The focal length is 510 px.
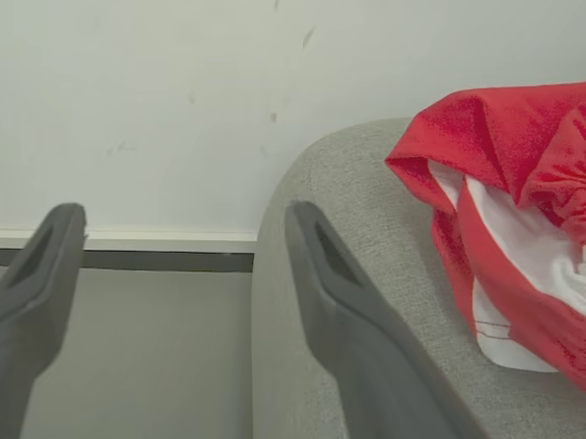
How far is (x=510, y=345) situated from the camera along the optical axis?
0.781ft

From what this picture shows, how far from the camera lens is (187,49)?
1.650ft

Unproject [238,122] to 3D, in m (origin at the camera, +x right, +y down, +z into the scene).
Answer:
(-0.060, -0.109, 0.560)

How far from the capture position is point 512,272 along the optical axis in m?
0.222

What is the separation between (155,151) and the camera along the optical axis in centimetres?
57.7

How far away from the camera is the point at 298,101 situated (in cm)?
54.8

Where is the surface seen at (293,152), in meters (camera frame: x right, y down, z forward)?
(0.000, -0.077, 0.589)

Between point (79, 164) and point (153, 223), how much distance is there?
0.405 ft

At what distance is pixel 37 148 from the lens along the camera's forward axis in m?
0.566

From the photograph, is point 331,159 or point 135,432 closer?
point 331,159

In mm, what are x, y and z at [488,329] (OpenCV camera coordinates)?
(86, 49, 242)

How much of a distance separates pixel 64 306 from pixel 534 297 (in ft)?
0.591

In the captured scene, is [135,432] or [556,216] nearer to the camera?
[556,216]

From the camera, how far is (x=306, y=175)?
1.297 feet

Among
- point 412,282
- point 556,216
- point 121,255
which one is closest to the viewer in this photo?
point 556,216

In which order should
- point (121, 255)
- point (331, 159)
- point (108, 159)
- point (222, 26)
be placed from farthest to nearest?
point (121, 255) → point (108, 159) → point (222, 26) → point (331, 159)

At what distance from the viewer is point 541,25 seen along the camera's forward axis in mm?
512

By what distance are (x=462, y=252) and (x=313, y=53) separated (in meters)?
0.315

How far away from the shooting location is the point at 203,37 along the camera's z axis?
496 mm

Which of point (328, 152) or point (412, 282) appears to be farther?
point (328, 152)

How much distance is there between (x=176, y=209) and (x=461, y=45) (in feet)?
1.210

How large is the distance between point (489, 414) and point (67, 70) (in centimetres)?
48.9

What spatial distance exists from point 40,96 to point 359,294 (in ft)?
1.787
